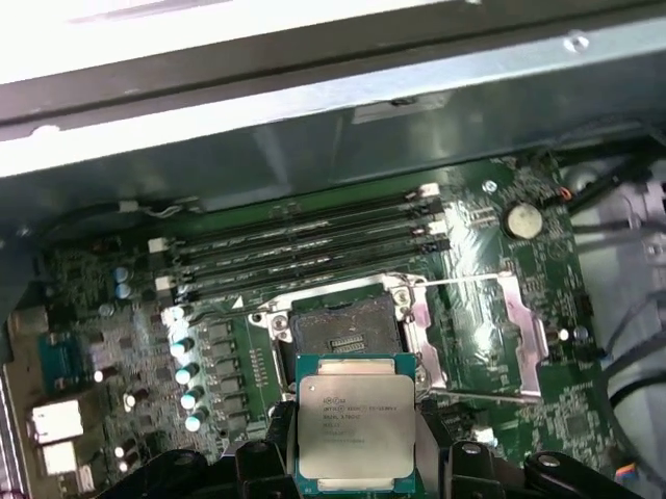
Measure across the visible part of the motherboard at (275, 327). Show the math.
Physical size ≈ 31.0 cm
Endpoints: (36, 340), (592, 311)
Size in the image = √((592 - 36)² + (340 - 311)²) = 557 px
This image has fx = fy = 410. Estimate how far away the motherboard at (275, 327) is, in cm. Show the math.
Depth = focal length · physical size / size in the image = 410 · 31.0 / 557 = 22.8 cm
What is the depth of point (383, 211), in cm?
23.6
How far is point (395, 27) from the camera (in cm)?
8.5
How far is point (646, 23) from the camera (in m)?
0.09
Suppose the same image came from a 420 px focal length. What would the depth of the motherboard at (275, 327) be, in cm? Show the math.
Depth = focal length · physical size / size in the image = 420 · 31.0 / 557 = 23.4 cm
